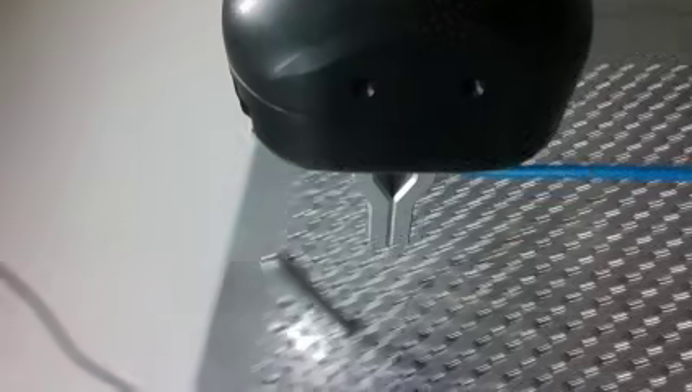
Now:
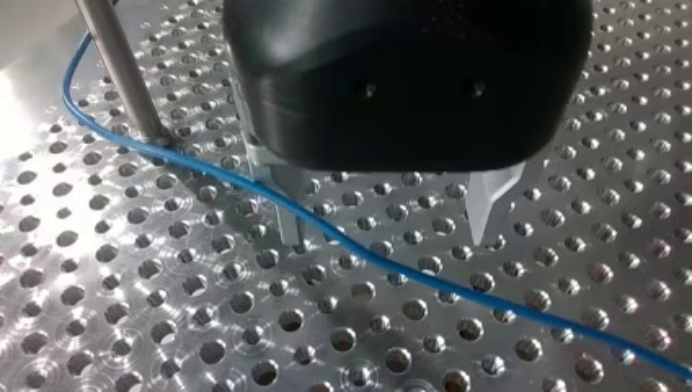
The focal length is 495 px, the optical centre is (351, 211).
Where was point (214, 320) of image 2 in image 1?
out of view
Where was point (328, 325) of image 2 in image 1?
out of view
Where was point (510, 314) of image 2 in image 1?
out of view
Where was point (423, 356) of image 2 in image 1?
out of view
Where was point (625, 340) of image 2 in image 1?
out of view
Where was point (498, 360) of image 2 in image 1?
out of view
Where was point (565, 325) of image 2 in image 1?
out of view
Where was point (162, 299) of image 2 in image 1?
out of view
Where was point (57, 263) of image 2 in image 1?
out of view
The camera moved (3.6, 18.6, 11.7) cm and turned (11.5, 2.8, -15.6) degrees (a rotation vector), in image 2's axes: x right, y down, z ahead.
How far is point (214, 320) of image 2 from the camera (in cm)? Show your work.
In image 1: out of view, so can't triangulate
Depth by eye: about 17.9 cm
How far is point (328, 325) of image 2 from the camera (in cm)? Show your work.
In image 1: out of view, so can't triangulate
Depth by eye: about 17.7 cm
